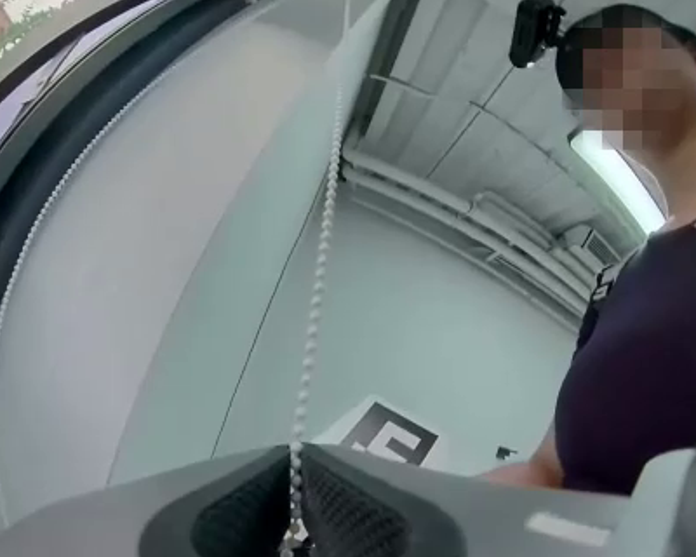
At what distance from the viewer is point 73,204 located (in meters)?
0.205

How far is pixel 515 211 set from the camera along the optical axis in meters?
2.072

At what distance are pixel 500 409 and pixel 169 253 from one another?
263.1 centimetres

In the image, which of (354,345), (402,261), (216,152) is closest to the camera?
(216,152)

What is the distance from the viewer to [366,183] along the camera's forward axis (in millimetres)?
1986

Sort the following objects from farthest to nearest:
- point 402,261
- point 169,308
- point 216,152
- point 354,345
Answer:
point 402,261 > point 354,345 > point 216,152 > point 169,308

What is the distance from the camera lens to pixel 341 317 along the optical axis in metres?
1.844

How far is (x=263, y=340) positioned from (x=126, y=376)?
148.5 centimetres

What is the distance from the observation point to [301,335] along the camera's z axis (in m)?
1.681

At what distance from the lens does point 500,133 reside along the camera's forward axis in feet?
5.367

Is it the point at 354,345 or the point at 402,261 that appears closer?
the point at 354,345

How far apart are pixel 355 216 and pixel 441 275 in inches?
34.12

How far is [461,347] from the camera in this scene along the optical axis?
2.097 metres

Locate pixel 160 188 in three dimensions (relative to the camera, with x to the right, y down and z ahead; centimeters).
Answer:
(-19.7, -10.6, 23.9)

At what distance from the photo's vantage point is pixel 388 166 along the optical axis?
5.985ft

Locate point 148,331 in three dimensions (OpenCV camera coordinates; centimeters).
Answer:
(-17.8, 4.4, 19.1)

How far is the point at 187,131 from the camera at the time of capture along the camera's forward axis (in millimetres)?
271

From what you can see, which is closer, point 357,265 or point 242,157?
point 242,157

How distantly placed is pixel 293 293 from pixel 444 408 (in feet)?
4.754

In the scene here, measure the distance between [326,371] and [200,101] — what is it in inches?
64.37

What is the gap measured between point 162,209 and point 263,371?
1482mm

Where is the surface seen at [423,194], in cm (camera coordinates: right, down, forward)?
(58.6, -65.0, 203.5)

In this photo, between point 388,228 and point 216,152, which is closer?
point 216,152
